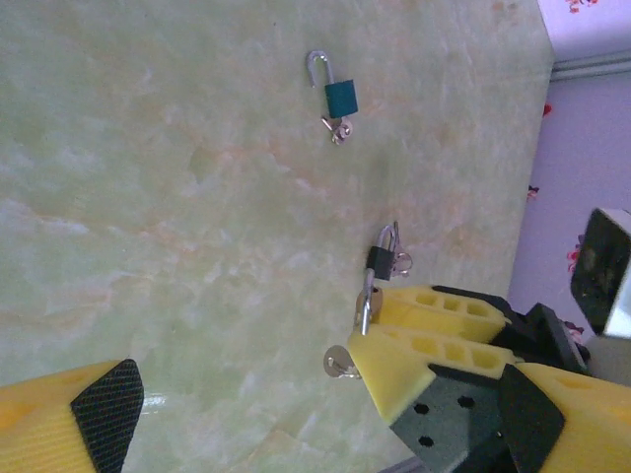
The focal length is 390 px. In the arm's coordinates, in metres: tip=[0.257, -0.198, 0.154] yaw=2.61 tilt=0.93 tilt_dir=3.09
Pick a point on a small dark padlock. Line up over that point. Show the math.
Small dark padlock: pixel (380, 261)
Spot straight below the gripper: (100, 272)
Offset right in the picture ≈ 0.229 m
Offset up in the picture ≈ -0.026 m, ignoring height (the point only appears above the landing spot because of the viewpoint)
Picture right, in the arm's axes = (cos(yaw), sin(yaw)) = (cos(2.61), sin(2.61)) = (-0.862, 0.507)
Picture up, in the arm's axes = (-sin(yaw), cos(yaw)) = (-0.507, -0.862)
Move = offset right × picture right + offset up × picture up = 0.229 × (-0.862, 0.507) + (-0.026) × (-0.507, -0.862) = (-0.184, 0.139) m
Goal = tip + move = (0.257, -0.198) + (-0.184, 0.139) = (0.073, -0.059) m
Distance to move = √((-0.184)² + 0.139²) = 0.231 m
Lined up to begin with (within 0.02 m)? 0.231 ≥ 0.02, so no
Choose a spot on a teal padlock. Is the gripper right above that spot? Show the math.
Teal padlock: pixel (340, 93)
Spot straight below the gripper: (100, 272)
Offset right in the picture ≈ 0.165 m
Offset up in the picture ≈ 0.110 m
Picture right, in the arm's axes = (cos(yaw), sin(yaw)) = (cos(2.61), sin(2.61)) = (-0.862, 0.507)
Picture up, in the arm's axes = (-sin(yaw), cos(yaw)) = (-0.507, -0.862)
Move = offset right × picture right + offset up × picture up = 0.165 × (-0.862, 0.507) + 0.110 × (-0.507, -0.862) = (-0.198, -0.011) m
Goal = tip + move = (0.257, -0.198) + (-0.198, -0.011) = (0.059, -0.209) m
Distance to move = √((-0.198)² + (-0.011)²) = 0.198 m
Lined up (within 0.02 m)? 0.198 ≥ 0.02, so no
